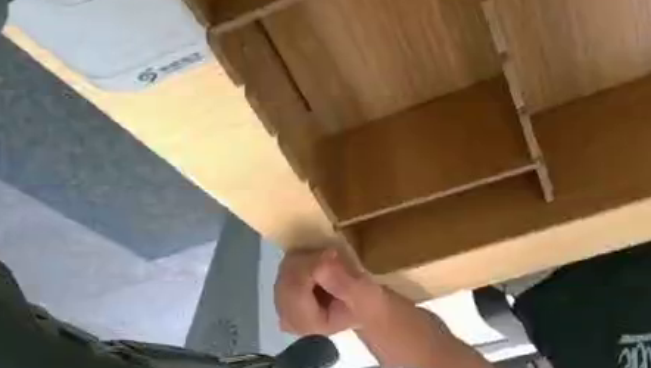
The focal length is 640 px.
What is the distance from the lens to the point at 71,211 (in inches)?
74.94

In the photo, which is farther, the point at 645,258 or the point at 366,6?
the point at 645,258

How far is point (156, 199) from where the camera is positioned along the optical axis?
1879 mm

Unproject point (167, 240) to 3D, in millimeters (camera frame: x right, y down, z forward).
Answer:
(-492, 185, 2085)

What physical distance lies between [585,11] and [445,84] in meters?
0.071

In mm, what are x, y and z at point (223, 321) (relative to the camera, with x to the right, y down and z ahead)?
(-227, 314, 1458)

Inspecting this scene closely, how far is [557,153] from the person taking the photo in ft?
0.973

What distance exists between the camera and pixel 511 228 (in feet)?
0.951

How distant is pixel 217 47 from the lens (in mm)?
256

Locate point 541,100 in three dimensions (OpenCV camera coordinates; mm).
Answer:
(107, -41, 309)

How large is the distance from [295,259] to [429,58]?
0.324m

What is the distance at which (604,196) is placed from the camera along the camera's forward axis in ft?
0.901

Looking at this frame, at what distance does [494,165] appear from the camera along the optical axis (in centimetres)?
27.9

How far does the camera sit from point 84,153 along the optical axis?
1.678m

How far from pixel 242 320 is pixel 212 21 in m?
1.253

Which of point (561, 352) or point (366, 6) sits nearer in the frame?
point (366, 6)

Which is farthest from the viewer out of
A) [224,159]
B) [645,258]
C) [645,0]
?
[645,258]

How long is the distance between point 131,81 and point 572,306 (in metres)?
0.762

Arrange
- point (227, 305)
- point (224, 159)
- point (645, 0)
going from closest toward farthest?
1. point (645, 0)
2. point (224, 159)
3. point (227, 305)

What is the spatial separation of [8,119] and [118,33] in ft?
4.549

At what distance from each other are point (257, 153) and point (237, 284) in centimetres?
107.1

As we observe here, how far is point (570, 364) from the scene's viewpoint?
0.871m

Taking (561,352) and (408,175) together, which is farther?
(561,352)
